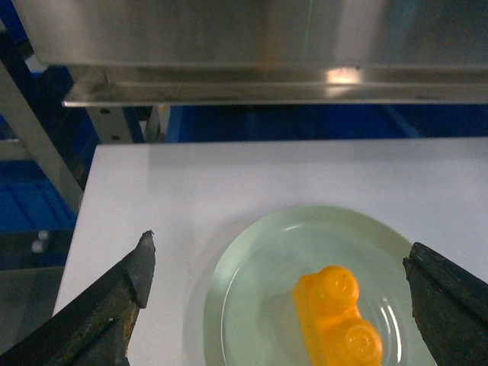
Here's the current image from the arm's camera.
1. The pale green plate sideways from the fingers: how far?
left: 0.3 inches
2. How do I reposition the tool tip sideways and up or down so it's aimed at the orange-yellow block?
right: 1.6 inches and down: 3.4 inches
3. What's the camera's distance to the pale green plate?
8.5 inches
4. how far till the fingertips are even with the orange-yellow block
1.1 inches
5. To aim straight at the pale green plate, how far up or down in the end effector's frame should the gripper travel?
down: 4.9 inches
